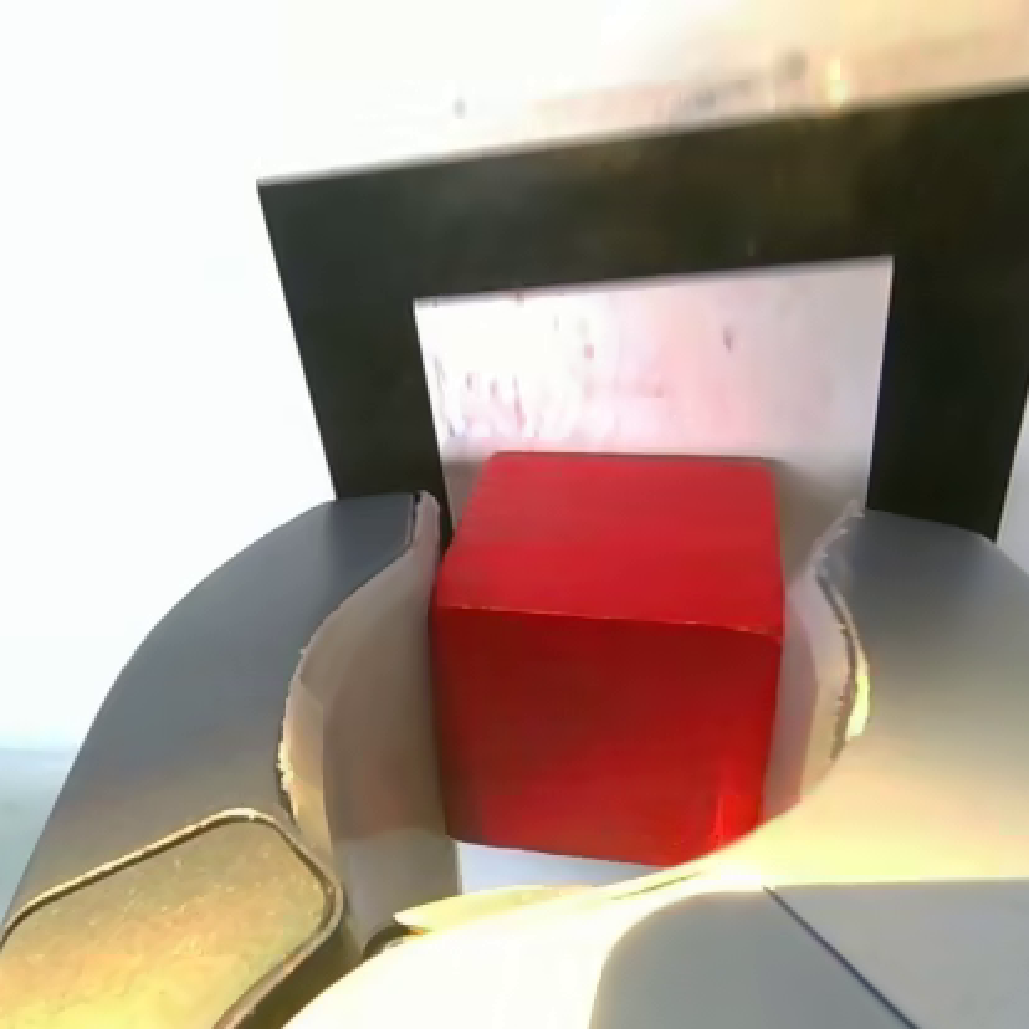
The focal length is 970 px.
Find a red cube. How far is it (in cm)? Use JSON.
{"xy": [610, 585], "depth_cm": 11.2}
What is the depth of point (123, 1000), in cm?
6.3
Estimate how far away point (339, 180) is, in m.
0.125
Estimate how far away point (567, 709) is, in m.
0.116
